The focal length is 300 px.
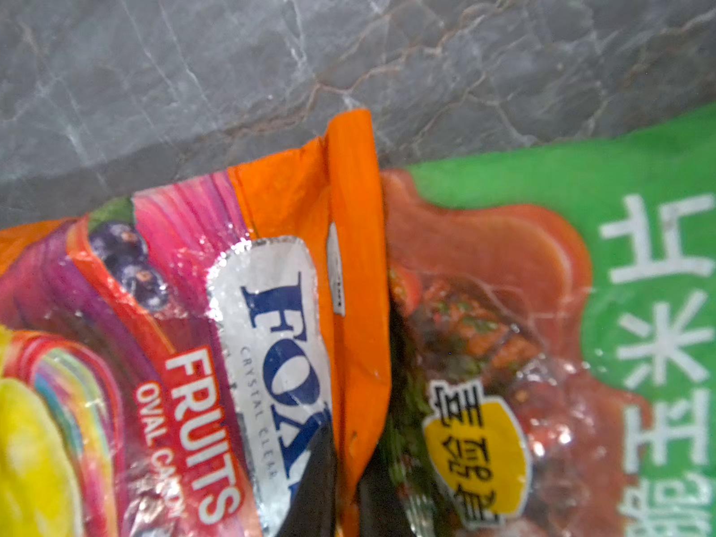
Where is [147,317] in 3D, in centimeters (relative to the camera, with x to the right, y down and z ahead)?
(-5.4, 1.2, 7.5)

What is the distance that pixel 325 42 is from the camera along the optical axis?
3.24 inches

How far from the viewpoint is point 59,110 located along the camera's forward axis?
92 mm

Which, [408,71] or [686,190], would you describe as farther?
[408,71]

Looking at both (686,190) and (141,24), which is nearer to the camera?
(686,190)

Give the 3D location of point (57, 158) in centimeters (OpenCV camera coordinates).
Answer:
(-9.8, -3.4, 9.4)

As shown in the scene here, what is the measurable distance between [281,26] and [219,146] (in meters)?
0.036

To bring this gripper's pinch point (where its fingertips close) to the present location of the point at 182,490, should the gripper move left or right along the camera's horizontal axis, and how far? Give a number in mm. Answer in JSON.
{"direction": "left", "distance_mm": 42}

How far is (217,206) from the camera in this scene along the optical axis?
3.11 inches

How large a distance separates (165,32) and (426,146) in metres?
0.082

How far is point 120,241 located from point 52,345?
0.030 meters

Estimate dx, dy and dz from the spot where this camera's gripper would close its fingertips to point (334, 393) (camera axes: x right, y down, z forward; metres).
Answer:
(-0.002, -0.018, -0.012)

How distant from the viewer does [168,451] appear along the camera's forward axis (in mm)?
78

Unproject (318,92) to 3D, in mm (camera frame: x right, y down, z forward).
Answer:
(-11, -47, 84)

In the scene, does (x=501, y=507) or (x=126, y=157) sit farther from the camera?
(x=126, y=157)

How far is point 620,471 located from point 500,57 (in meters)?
0.093

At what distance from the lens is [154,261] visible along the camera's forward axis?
0.075 metres

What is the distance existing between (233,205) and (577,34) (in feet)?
0.317

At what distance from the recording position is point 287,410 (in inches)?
3.23

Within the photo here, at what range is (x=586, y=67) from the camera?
3.07 inches

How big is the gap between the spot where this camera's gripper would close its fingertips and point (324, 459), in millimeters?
21

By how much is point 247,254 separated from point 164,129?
48 mm

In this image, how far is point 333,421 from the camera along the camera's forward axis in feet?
0.268

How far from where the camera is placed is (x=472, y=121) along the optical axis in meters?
0.082
